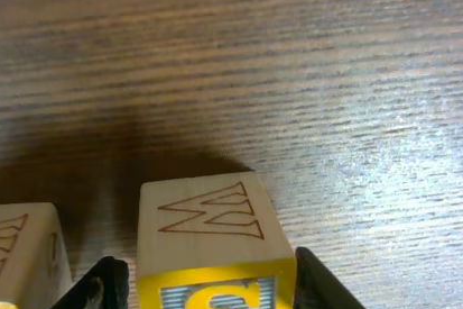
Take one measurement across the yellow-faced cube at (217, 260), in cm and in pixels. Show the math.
Physical size ≈ 2.9 cm
Opposite edges: (137, 260), (294, 260)
Size in the image = 294 - 137 = 157 px
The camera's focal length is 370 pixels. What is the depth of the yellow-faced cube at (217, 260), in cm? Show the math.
Distance = focal length * physical size / size in the image = 370 * 2.9 / 157 = 6.8 cm
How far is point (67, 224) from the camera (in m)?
0.10
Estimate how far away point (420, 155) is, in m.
0.10
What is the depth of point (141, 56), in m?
0.08
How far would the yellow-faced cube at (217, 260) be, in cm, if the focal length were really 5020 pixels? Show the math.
Distance = focal length * physical size / size in the image = 5020 * 2.9 / 157 = 92.7 cm
